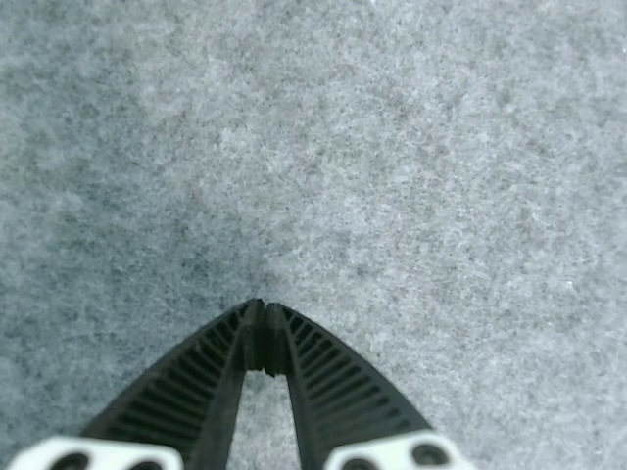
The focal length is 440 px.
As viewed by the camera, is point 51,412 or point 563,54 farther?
point 563,54

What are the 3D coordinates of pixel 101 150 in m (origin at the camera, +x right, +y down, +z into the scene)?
(-0.064, -0.025, 0.140)

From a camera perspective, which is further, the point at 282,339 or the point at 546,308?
the point at 546,308

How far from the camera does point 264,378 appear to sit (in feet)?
0.444

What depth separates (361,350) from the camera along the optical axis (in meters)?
0.138

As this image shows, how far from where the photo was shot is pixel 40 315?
0.131 metres

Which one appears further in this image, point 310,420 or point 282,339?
point 282,339

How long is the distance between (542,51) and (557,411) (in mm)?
120

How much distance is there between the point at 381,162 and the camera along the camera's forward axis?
0.146 metres

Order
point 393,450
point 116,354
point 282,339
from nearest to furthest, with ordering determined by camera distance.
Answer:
point 393,450 < point 282,339 < point 116,354

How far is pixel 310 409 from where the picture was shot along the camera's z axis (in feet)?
0.279

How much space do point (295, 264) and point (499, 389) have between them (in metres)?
0.075

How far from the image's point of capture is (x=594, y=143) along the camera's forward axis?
15.2 cm

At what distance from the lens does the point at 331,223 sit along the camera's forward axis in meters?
0.142

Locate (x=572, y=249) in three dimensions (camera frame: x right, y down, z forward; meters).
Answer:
(0.087, 0.006, 0.147)

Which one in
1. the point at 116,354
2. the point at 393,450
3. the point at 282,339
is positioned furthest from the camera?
the point at 116,354

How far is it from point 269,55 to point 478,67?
0.232ft

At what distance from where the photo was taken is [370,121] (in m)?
0.147

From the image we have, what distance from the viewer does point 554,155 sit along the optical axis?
0.151 metres

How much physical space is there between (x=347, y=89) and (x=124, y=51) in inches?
2.86

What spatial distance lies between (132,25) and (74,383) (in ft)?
0.367

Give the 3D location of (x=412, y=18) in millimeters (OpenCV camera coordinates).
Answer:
(36, -72, 151)

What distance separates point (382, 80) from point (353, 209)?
0.146 feet
